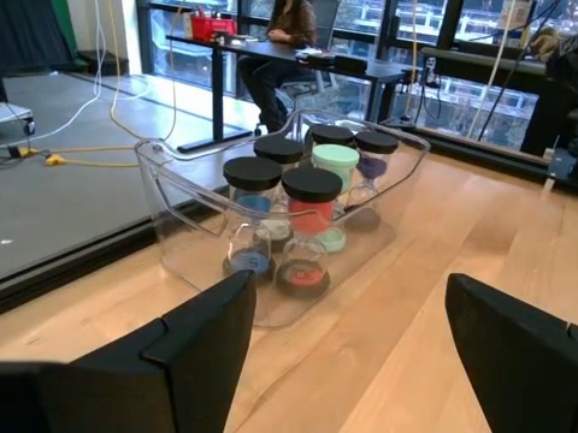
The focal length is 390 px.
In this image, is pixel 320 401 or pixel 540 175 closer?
pixel 320 401

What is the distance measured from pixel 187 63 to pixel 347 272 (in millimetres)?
4746

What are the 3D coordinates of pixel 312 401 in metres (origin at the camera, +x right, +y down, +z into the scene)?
(0.015, 0.119, 0.247)

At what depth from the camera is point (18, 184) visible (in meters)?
2.31

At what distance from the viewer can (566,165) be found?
65.0cm

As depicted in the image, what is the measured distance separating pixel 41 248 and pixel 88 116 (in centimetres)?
215.8

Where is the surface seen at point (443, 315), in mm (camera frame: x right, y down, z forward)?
(134, 86, 327)

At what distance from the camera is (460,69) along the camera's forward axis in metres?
1.07

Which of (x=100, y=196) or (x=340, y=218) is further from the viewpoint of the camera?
(x=100, y=196)

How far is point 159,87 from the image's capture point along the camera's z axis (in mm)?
4609

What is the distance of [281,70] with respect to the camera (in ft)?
9.33

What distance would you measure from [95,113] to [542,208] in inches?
150.69

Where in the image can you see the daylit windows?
[454, 27]

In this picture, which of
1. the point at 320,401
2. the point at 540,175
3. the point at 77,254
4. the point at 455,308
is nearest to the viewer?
the point at 455,308

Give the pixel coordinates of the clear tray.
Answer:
(171, 193)

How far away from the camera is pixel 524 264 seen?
1.342 feet

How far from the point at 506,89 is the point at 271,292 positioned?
1000mm

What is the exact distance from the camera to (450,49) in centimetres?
115.0

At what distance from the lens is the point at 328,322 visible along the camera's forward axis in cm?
31.0
